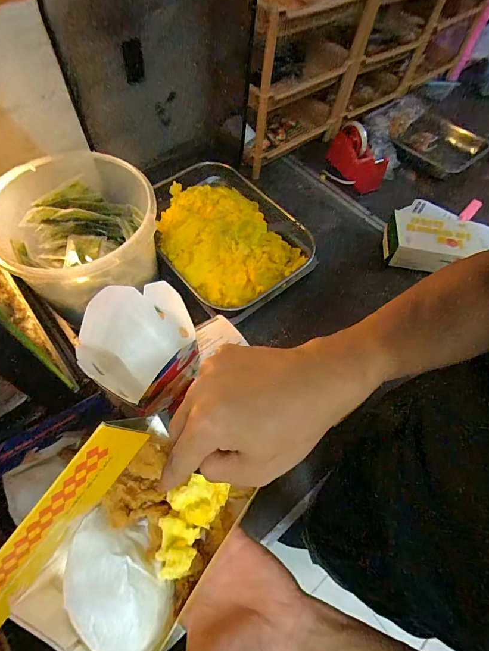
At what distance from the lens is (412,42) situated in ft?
3.351

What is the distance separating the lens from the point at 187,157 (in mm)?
917

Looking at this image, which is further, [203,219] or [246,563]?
[203,219]

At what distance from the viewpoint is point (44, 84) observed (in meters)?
0.612

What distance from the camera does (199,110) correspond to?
0.808 m

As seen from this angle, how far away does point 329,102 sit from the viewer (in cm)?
97.7

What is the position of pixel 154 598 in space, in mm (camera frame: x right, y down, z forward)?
(-66, 201, 263)

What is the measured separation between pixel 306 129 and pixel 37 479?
103.5 cm

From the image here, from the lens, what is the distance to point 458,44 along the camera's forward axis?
1.284m

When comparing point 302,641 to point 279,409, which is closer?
point 279,409

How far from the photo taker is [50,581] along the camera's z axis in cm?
30.4

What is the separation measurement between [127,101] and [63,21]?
0.190 meters

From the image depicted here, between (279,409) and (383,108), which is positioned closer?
(279,409)

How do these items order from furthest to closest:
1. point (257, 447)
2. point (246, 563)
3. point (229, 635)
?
point (246, 563) > point (229, 635) > point (257, 447)

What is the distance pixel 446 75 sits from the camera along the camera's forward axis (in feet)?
4.558

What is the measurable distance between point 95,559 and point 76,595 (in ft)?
0.086

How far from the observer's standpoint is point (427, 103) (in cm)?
110.9

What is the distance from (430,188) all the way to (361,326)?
896mm

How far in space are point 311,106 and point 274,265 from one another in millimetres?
520

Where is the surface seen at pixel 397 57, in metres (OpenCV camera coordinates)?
(0.432, -0.760, 1.011)

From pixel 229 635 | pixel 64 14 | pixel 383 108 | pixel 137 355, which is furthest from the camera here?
pixel 383 108

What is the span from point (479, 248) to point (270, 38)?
0.583m

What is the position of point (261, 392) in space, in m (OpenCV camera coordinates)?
(0.010, 0.041, 0.219)
